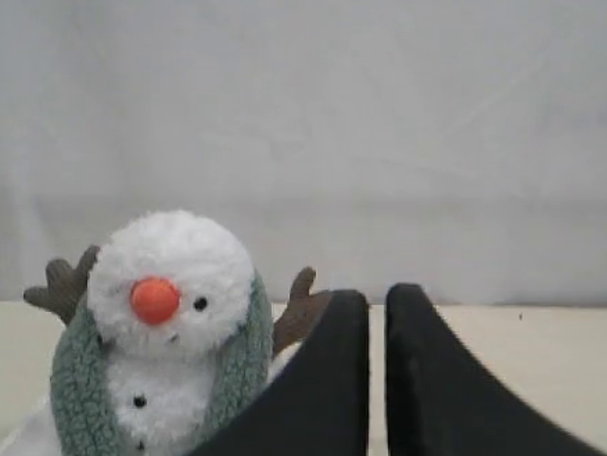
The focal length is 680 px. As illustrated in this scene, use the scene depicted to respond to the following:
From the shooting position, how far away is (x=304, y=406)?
79mm

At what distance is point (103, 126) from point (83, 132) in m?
0.021

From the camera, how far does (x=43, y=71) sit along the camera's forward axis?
2.303ft

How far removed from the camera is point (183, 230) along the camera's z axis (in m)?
0.448

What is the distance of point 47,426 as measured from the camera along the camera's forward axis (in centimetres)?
56.3

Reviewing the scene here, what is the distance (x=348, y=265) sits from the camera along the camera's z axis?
0.744 metres

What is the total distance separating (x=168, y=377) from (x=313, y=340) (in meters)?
0.367

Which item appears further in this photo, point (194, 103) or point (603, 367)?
point (194, 103)

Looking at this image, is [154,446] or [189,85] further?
[189,85]

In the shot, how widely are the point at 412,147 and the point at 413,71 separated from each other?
7.8cm

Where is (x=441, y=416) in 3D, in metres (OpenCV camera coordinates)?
(0.015, 0.020, 0.075)

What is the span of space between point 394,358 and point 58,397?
38.5 cm

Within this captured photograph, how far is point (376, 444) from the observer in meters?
0.531

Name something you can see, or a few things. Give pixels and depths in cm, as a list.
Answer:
- snowman (173, 268): 43.1 cm

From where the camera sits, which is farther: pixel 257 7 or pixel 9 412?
pixel 257 7

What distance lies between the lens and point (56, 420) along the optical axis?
43.5 centimetres

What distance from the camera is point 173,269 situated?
0.431m

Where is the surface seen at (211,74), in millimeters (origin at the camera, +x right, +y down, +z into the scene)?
(-93, -155, 686)
